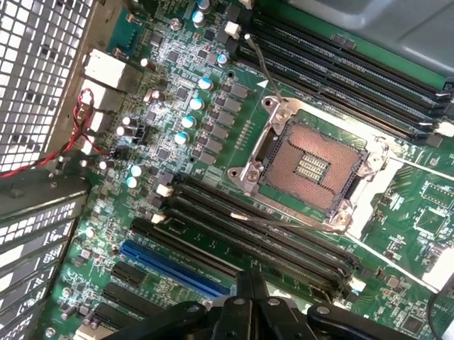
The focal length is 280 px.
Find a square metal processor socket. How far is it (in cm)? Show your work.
Location: (311, 166)
Edge pixels: (273, 148), (350, 184)
Apparent span = √((350 - 273)² + (184 - 148)²) = 85 px
True span ≈ 5.9 cm
Distance from the camera = focal length × true span / apparent span = 280 × 5.9 / 85 = 19.4 cm
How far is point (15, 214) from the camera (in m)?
0.152
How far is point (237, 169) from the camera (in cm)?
20.3
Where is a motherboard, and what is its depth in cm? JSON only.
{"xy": [313, 183], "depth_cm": 19.9}
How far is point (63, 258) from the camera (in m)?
0.229
